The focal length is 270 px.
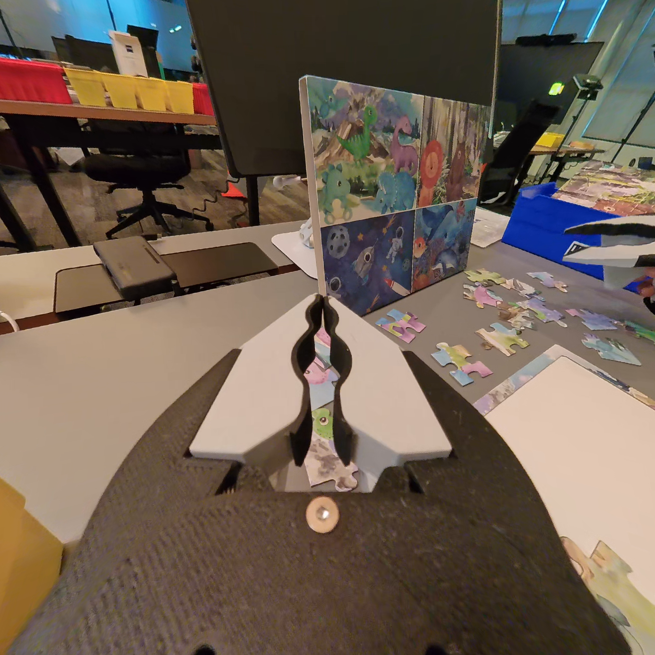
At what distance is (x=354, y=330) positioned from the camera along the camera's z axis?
10.7 cm

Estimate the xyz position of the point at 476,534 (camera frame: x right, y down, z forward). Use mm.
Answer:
(26, 36, 48)

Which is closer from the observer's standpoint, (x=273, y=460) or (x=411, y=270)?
(x=273, y=460)

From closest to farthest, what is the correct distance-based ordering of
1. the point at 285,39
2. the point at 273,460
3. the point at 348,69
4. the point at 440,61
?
the point at 273,460, the point at 285,39, the point at 348,69, the point at 440,61

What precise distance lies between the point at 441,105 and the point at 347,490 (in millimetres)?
396

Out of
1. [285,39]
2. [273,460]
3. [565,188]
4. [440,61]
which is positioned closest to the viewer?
[273,460]

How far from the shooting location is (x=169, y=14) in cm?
448.1

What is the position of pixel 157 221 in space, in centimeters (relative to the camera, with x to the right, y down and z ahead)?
(-118.5, -73.5, 191.4)

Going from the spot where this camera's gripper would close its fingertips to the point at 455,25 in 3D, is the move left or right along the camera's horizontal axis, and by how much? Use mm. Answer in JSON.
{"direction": "right", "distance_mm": 159}

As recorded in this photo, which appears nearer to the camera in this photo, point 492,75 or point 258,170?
point 258,170

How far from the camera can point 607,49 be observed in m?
4.25

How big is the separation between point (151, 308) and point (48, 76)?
1.33 m

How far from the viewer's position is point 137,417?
8.22 inches

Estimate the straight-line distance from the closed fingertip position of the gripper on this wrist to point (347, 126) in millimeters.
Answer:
188

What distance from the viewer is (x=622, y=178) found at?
1.923ft

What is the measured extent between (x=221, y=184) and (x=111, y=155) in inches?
60.30

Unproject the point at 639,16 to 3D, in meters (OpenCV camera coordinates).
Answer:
(4.563, -4.548, 4.015)

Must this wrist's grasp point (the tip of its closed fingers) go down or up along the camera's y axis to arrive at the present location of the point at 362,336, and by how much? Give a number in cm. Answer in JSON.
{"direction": "down", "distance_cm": 1.8}

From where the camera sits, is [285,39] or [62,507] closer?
[62,507]

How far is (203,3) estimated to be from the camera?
7.59 inches

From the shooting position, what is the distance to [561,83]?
4.05 metres

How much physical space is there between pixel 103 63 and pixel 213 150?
278.5 cm

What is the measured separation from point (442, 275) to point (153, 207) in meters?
2.06

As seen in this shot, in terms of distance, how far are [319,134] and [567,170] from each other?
556.4cm

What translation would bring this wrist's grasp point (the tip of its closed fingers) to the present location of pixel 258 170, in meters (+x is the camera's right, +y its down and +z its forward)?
(-0.060, -0.121, 0.083)

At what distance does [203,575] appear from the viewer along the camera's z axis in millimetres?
43

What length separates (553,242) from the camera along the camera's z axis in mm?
524
